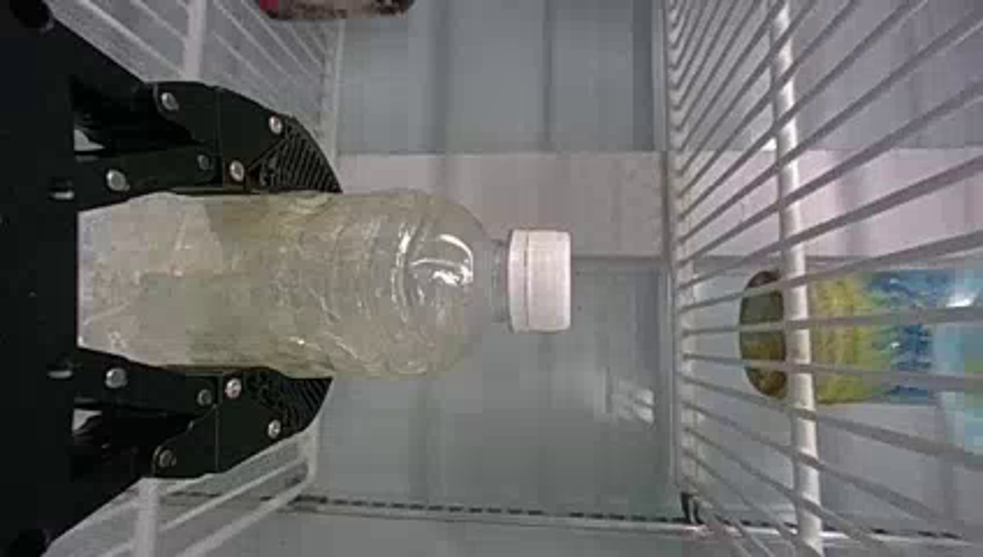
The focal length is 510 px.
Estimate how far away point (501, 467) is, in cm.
39.0
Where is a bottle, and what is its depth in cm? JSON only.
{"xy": [392, 286], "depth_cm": 13.9}
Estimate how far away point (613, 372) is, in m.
0.397
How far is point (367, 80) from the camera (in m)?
0.445
